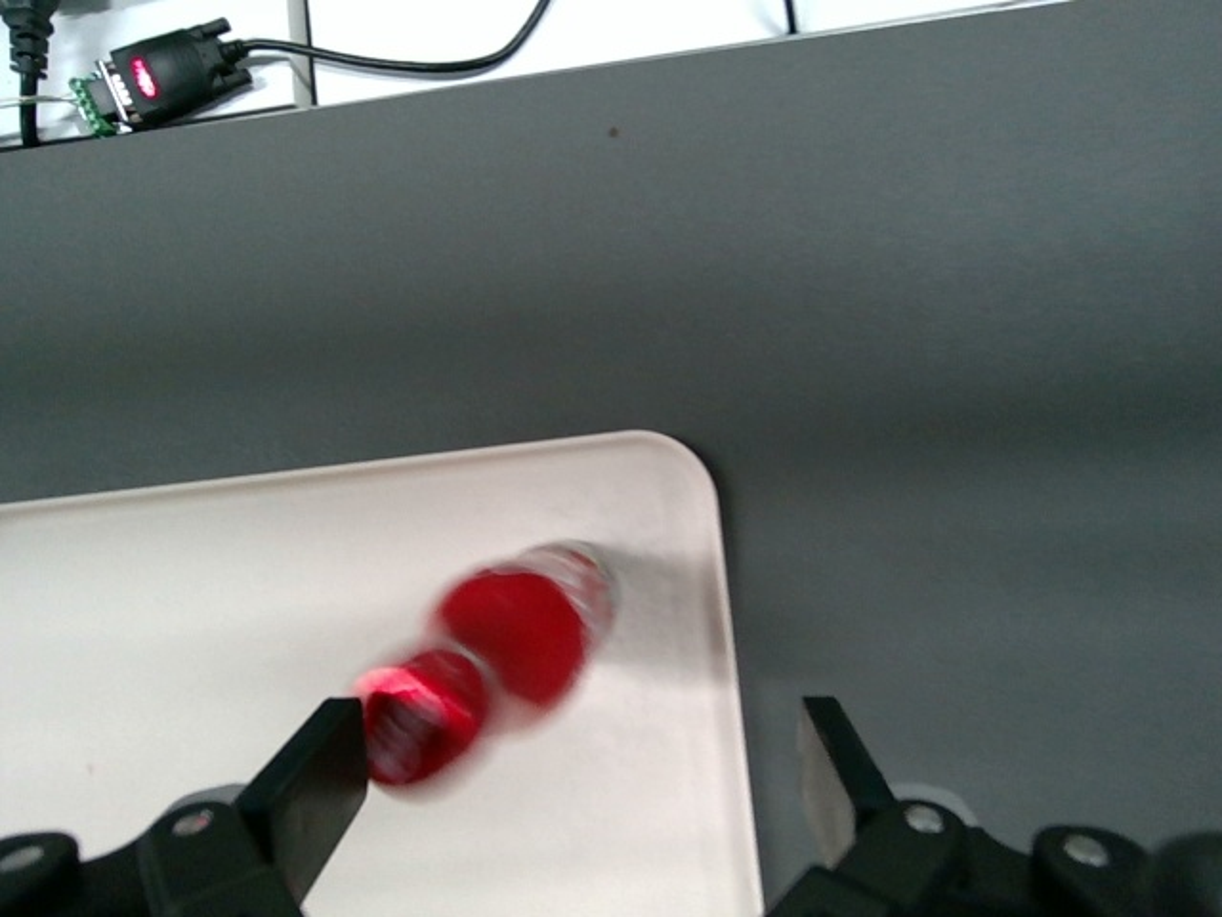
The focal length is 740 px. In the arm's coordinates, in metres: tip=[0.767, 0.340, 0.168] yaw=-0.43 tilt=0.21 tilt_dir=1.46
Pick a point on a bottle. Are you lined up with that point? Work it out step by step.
Bottle: at (514, 635)
Where the gripper would land: (627, 608)
Offset right in the picture ≈ -0.022 m
Offset up in the picture ≈ 0.010 m (measured in the arm's xy plane; from this camera angle, the point appears below the landing spot)
Picture right, in the arm's axes = (cos(yaw), sin(yaw)) = (cos(-0.43), sin(-0.43)) = (0.909, -0.417)
Picture up, in the arm's axes = (-sin(yaw), cos(yaw)) = (0.417, 0.909)
Move = offset right × picture right + offset up × picture up = -0.022 × (0.909, -0.417) + 0.010 × (0.417, 0.909) = (-0.016, 0.018) m
Target = tip + move = (0.767, 0.340) + (-0.016, 0.018) = (0.751, 0.358) m
Length of the move = √((-0.016)² + 0.018²) = 0.024 m
Lined up (within 0.02 m)? 0.024 ≥ 0.02, so no
